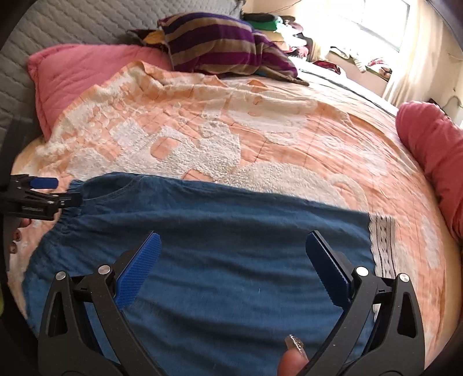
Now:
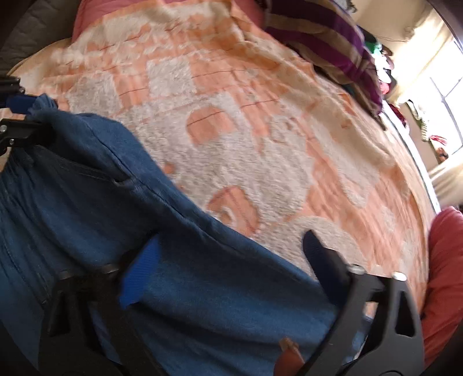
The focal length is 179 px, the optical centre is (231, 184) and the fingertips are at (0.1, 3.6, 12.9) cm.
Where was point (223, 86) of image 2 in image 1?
[163, 123]
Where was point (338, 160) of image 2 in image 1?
[260, 125]
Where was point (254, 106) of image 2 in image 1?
[186, 125]
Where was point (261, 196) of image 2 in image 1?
[209, 168]
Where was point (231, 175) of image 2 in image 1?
[186, 165]
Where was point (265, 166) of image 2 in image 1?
[205, 152]
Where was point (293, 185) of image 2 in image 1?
[228, 154]
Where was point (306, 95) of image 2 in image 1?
[219, 99]
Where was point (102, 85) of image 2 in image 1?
[90, 155]
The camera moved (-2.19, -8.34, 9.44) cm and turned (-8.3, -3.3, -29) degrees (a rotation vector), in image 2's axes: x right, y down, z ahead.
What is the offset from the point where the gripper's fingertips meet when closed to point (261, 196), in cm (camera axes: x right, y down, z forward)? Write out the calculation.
In image 1: (209, 168)
Lens distortion: small
Corrected for the turn = (209, 168) rotated by (8.3, 3.3, 29) degrees = (236, 136)
Shift in y = 136 − 196 = -60 px
Pixels from centre = 136 − 184 = -48 px
Depth = (focal length × move down − pixels from centre × move ahead) / shift = (179 × (-8.34) − (-48) × 9.44) / (-60) = (-1492.86 − (-453.12)) / (-60) = -1039.74 / (-60) = 17.3 cm
Right of the camera = (x − centre x) × depth / focal length = (261 − 231) × 17.3 / 179 = 2.9 cm
Down from the camera = (y − centre y) × depth / focal length = (196 − 184) × 17.3 / 179 = 1.2 cm
From the fingertips = (right, down, depth) − fingertips = (2.9, 1.2, 17.3) − (0.1, 3.6, 12.9) = (2.8, -2.4, 4.4) cm
Would closing now pinch that exact spot? no
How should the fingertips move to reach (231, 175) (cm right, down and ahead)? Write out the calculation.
In image 1: (186, 165)
Lens distortion: small
Corrected for the turn = (186, 165) rotated by (8.3, 3.3, 29) degrees = (217, 122)
Shift in y = 122 − 175 = -53 px
Pixels from centre = 122 − 184 = -62 px
Depth = (focal length × move down − pixels from centre × move ahead) / shift = (179 × (-8.34) − (-62) × 9.44) / (-53) = (-1492.86 − (-585.28)) / (-53) = -907.58 / (-53) = 17.1 cm
Right of the camera = (x − centre x) × depth / focal length = (231 − 231) × 17.1 / 179 = 0.0 cm
Down from the camera = (y − centre y) × depth / focal length = (175 − 184) × 17.1 / 179 = -0.9 cm
From the fingertips = (right, down, depth) − fingertips = (0.0, -0.9, 17.1) − (0.1, 3.6, 12.9) = (-0.1, -4.5, 4.2) cm
Would closing now pinch that exact spot? no
